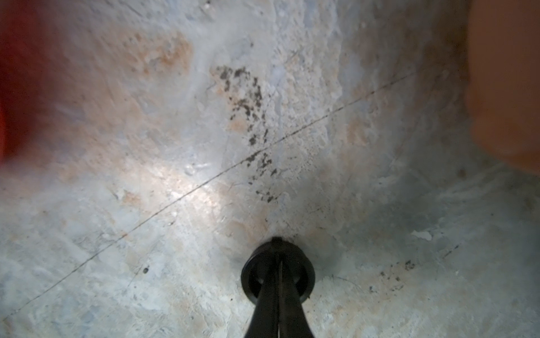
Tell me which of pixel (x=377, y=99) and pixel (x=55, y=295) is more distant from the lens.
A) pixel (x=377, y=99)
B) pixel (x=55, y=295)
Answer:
B
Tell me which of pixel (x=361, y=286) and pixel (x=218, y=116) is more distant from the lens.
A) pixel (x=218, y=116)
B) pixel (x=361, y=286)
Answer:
B
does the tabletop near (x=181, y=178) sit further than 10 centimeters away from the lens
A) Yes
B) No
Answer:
B
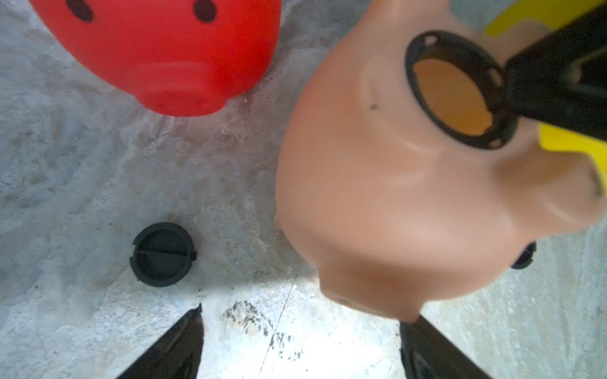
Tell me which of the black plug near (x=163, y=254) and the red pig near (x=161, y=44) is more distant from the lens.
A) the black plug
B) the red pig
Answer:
A
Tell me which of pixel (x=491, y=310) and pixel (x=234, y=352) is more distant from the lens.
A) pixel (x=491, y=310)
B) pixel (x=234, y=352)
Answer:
A
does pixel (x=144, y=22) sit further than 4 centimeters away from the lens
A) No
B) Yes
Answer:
B
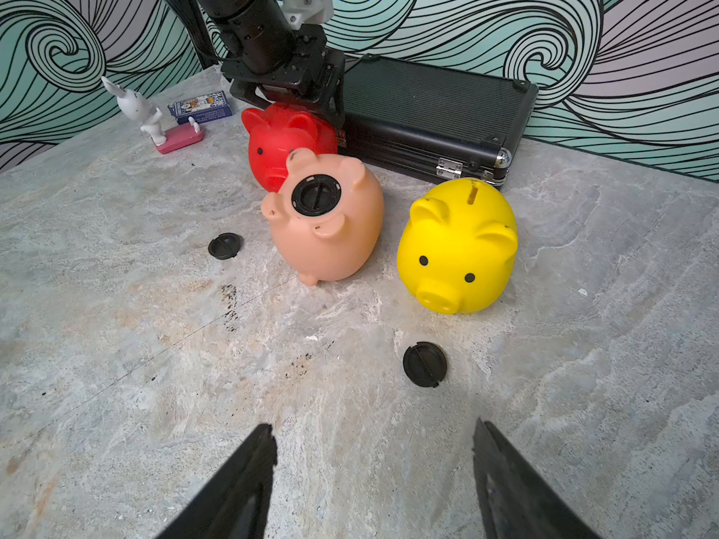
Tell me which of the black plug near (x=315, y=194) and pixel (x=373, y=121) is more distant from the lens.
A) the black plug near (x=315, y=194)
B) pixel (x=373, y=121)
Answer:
B
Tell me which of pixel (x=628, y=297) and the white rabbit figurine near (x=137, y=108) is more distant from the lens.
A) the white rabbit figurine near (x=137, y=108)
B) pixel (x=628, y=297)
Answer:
A
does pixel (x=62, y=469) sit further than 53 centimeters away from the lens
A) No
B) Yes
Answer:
A
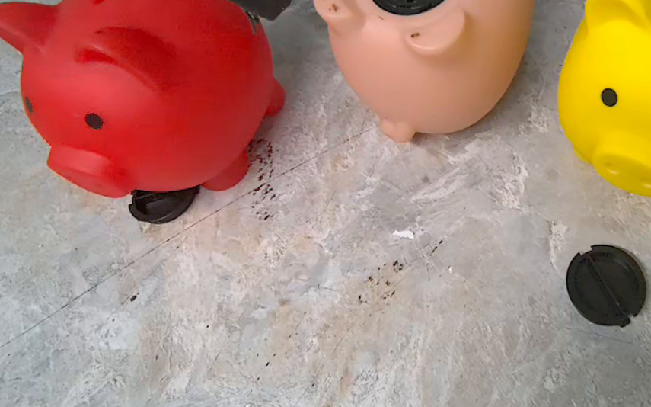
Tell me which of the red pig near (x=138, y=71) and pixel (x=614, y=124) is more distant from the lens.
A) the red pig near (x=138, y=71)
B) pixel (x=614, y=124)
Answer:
A
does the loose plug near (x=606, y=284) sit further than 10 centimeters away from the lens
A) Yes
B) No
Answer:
A
